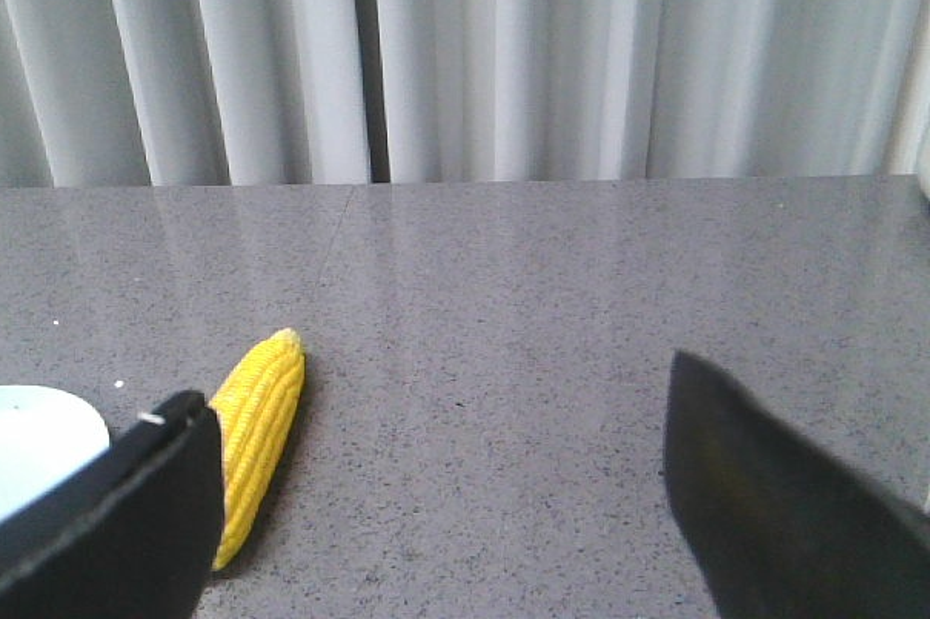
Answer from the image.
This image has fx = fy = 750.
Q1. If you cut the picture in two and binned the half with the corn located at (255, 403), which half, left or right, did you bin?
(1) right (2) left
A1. (2) left

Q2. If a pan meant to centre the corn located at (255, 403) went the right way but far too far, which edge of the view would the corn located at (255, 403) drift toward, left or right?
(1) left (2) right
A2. (2) right

